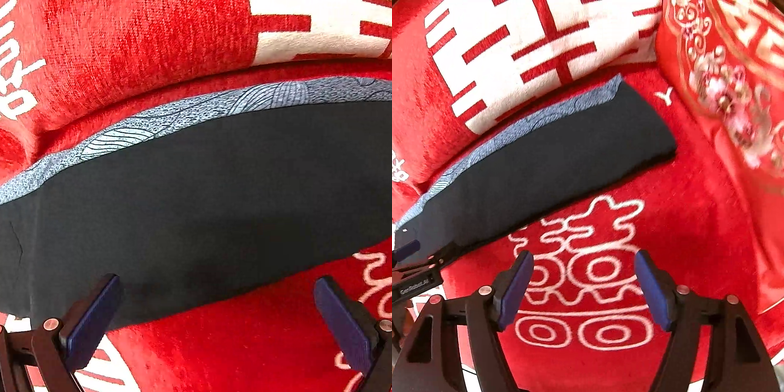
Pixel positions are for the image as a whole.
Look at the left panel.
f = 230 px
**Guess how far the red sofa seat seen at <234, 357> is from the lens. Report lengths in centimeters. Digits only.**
13.9

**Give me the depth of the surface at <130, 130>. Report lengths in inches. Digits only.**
8.2

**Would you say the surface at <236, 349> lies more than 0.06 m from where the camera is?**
yes

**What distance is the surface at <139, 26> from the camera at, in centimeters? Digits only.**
14.2

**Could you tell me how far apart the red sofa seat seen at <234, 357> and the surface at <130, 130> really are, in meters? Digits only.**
0.216

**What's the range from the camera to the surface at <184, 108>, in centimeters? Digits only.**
19.9

